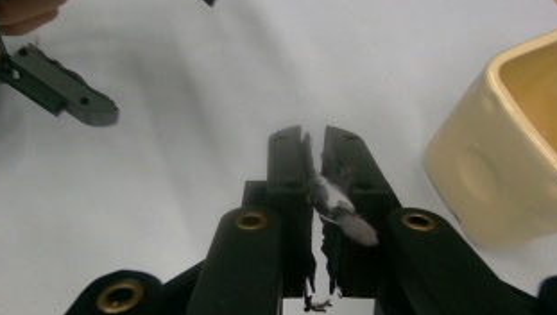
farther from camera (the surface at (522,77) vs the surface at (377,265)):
surface at (522,77)
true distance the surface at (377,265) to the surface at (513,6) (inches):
14.1
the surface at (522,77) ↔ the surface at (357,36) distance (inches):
5.6
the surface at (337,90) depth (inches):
12.2
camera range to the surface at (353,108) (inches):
11.9
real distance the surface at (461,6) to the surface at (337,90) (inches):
5.6
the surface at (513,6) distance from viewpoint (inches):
13.3
